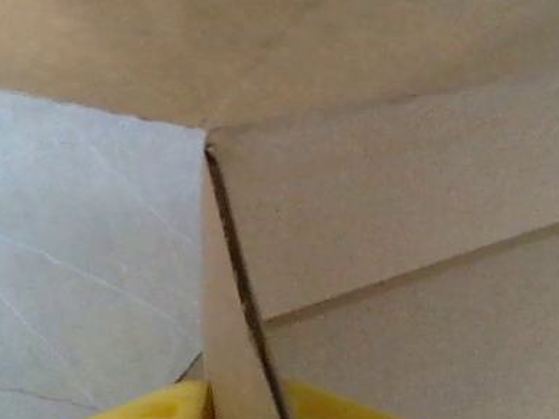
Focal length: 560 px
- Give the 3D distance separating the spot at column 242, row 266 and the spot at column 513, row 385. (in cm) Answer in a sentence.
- Going straight from the spot at column 242, row 266 to the spot at column 513, row 385 covers 8.3 cm.
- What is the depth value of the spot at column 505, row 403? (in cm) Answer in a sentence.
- The estimated depth of the spot at column 505, row 403 from the camera is 15.8 cm.
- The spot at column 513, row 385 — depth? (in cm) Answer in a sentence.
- The camera sees the spot at column 513, row 385 at a depth of 15.9 cm.
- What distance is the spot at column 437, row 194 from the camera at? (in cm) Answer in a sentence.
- In camera coordinates, the spot at column 437, row 194 has a depth of 15.7 cm.
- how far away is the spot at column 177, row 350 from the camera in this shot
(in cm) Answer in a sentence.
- The estimated depth of the spot at column 177, row 350 from the camera is 13.5 cm.
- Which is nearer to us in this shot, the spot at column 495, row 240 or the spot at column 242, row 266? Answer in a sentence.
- The spot at column 495, row 240 and the spot at column 242, row 266 differ in depth, and the closer of them is the spot at column 242, row 266.
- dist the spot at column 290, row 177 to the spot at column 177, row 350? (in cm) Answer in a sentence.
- From the spot at column 290, row 177 to the spot at column 177, row 350 it is 5.2 cm.
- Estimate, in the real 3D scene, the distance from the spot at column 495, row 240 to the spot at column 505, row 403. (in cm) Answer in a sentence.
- The spot at column 505, row 403 lies at a distance from the spot at column 495, row 240 of about 4.4 cm.
